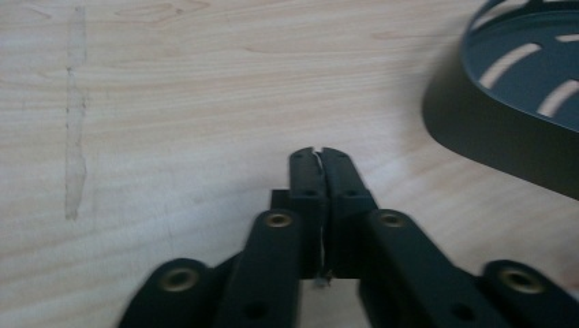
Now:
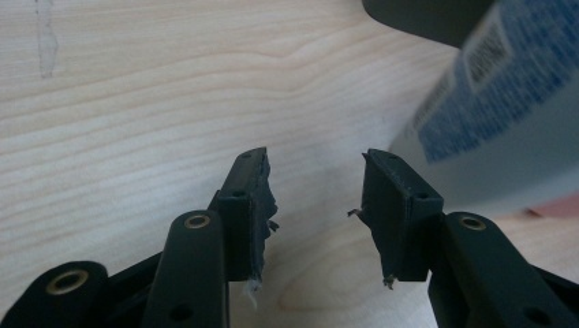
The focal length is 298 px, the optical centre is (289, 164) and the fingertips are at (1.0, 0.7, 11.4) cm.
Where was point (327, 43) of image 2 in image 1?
[386, 174]
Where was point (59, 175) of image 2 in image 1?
out of view
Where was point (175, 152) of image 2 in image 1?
out of view
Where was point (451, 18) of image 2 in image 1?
[533, 158]
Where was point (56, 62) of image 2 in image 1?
[83, 195]
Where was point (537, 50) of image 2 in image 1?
out of view
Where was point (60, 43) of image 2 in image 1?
[89, 169]
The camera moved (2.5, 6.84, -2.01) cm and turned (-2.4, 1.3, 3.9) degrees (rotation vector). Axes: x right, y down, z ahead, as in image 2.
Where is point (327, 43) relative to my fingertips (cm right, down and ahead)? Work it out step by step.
Same point in image 1: (386, 174)
Lens distortion: small
Corrected for the turn = (386, 174) rotated by (2.4, -1.3, -3.9) degrees = (379, 155)
Shift in y = 155 - 43 = 112 px
Pixels from centre = 155 - 164 = -9 px
Depth = (focal length · move down - pixels from centre · move ahead) / shift = (298 · 6.84 - (-9) · (-2.01)) / 112 = (2038.32 - 18.09) / 112 = 2020.23 / 112 = 18.0 cm
Right of the camera = (x - centre x) · depth / focal length = (327 - 289) · 18.0 / 298 = 2.3 cm
Down from the camera = (y - centre y) · depth / focal length = (43 - 164) · 18.0 / 298 = -7.3 cm
From the fingertips = (right, down, depth) - fingertips = (2.3, -7.3, 18.0) - (1.0, 0.7, 11.4) = (1.3, -8.0, 6.6) cm
Between the fingers? no
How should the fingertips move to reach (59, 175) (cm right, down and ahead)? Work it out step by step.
Same point in image 1: out of view, so can't triangulate
Depth by eye ≈ 12.6 cm
Right of the camera ≈ -9.9 cm
Down from the camera ≈ 0.5 cm
From the fingertips = (right, down, depth) - fingertips = (-9.9, 0.5, 12.6) - (1.0, 0.7, 11.4) = (-10.9, -0.2, 1.2) cm
Between the fingers? no
